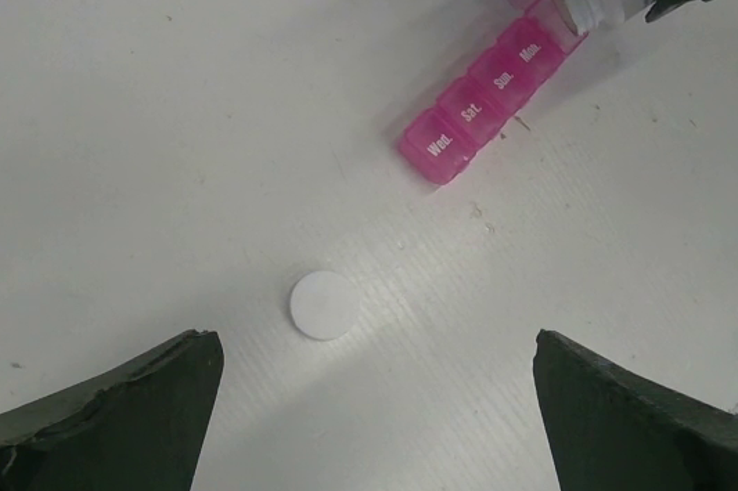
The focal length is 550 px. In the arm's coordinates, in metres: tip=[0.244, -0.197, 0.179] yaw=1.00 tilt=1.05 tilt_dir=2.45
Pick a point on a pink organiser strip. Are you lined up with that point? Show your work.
Pink organiser strip: at (500, 83)
Where the gripper would land if lowered vertically: (319, 353)
Error right in the image ≈ 0.101 m
Error up in the image ≈ 0.159 m
Image right, in the arm's axes = (cos(yaw), sin(yaw)) = (cos(1.00), sin(1.00)) = (0.540, 0.841)
Image up, in the arm's axes = (-sin(yaw), cos(yaw)) = (-0.841, 0.540)
Move = error right × image right + error up × image up = 0.101 × (0.540, 0.841) + 0.159 × (-0.841, 0.540) = (-0.079, 0.171) m
Target = tip + move = (0.244, -0.197) + (-0.079, 0.171) = (0.165, -0.026) m
Length of the move = √((-0.079)² + 0.171²) = 0.188 m
Lined up (within 0.02 m)? 0.188 ≥ 0.02, so no
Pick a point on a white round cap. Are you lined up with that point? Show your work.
White round cap: at (324, 302)
Where the gripper would land if lowered vertically: (319, 353)
Error right in the image ≈ 0.002 m
Error up in the image ≈ 0.029 m
Image right, in the arm's axes = (cos(yaw), sin(yaw)) = (cos(1.00), sin(1.00)) = (0.540, 0.841)
Image up, in the arm's axes = (-sin(yaw), cos(yaw)) = (-0.841, 0.540)
Move = error right × image right + error up × image up = 0.002 × (0.540, 0.841) + 0.029 × (-0.841, 0.540) = (-0.023, 0.017) m
Target = tip + move = (0.244, -0.197) + (-0.023, 0.017) = (0.221, -0.180) m
Length of the move = √((-0.023)² + 0.017²) = 0.029 m
Lined up (within 0.02 m)? 0.029 ≥ 0.02, so no
